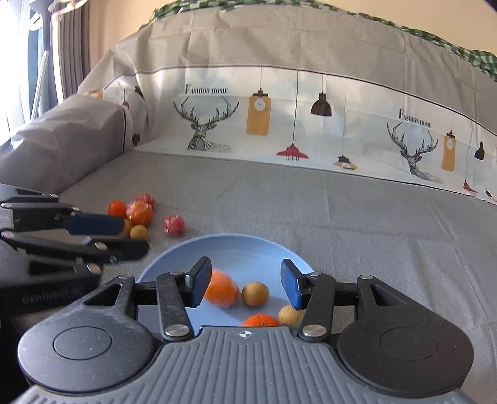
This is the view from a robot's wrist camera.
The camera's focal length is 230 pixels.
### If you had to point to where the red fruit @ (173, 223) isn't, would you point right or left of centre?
right

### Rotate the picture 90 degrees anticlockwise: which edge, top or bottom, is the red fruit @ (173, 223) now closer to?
bottom

